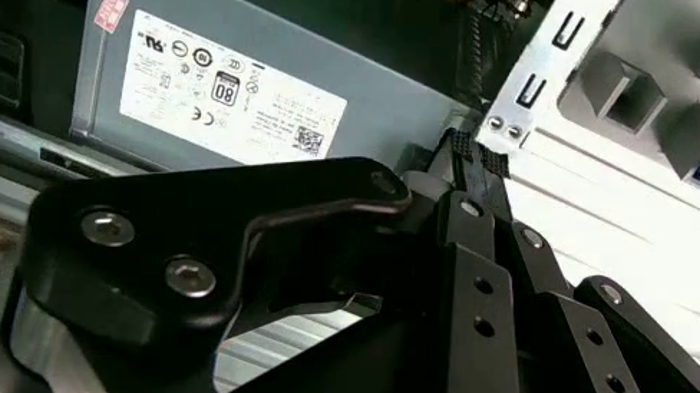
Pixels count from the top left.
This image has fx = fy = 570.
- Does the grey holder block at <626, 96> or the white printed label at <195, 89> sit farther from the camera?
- The grey holder block.
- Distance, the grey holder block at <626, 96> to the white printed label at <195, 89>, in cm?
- Roughly 24.4 centimeters.
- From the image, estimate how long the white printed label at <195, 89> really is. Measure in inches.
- Roughly 3.0 inches.
